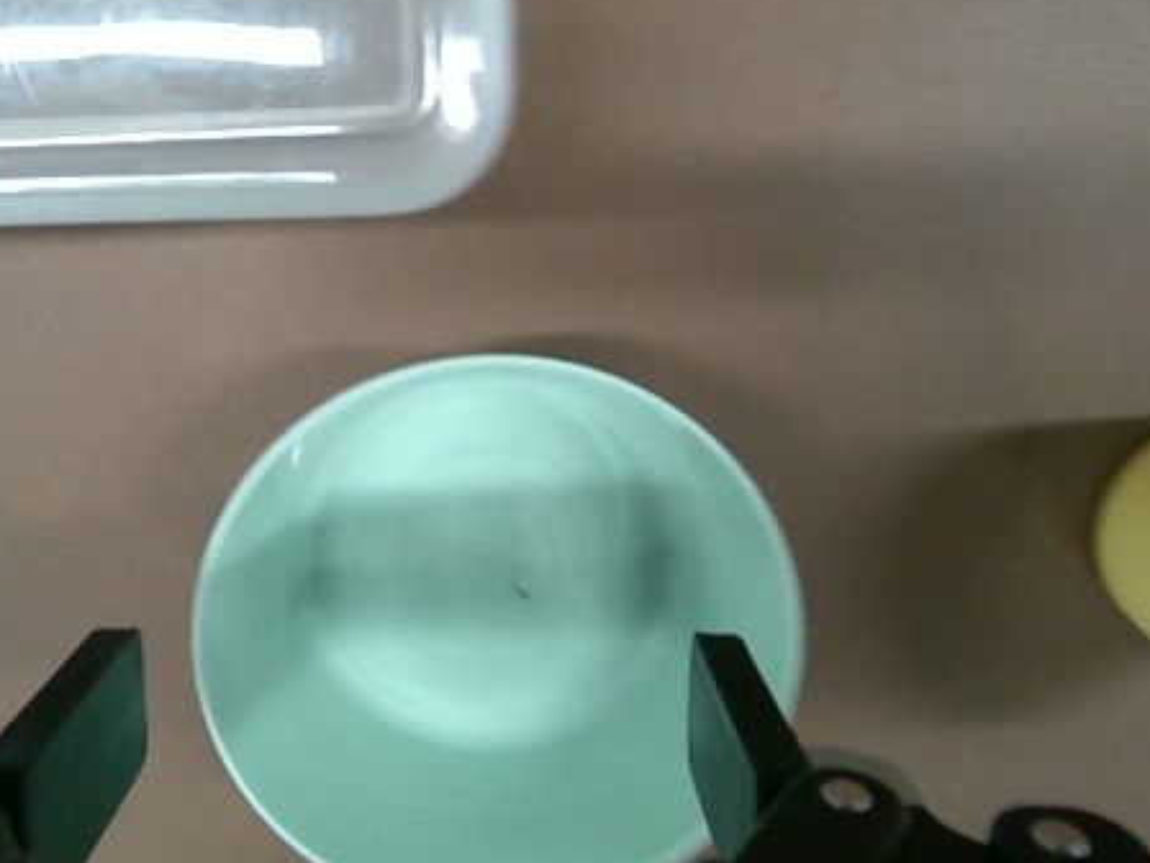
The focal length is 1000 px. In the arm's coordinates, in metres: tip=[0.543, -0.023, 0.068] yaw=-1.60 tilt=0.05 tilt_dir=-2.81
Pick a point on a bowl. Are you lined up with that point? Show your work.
Bowl: at (460, 579)
Where the gripper would land: (429, 545)
Error right in the image ≈ 0.007 m
Error up in the image ≈ -0.009 m
Image right, in the arm's axes = (cos(yaw), sin(yaw)) = (cos(-1.60), sin(-1.60)) = (-0.029, -1.000)
Image up, in the arm's axes = (-sin(yaw), cos(yaw)) = (1.000, -0.029)
Move = error right · image right + error up · image up = 0.007 · (-0.029, -1.000) + (-0.009) · (1.000, -0.029) = (-0.009, -0.007) m
Goal = tip + move = (0.543, -0.023) + (-0.009, -0.007) = (0.534, -0.030) m
Distance to move = √((-0.009)² + (-0.007)²) = 0.011 m
Lined up (within 0.02 m)? 0.011 < 0.02, so yes
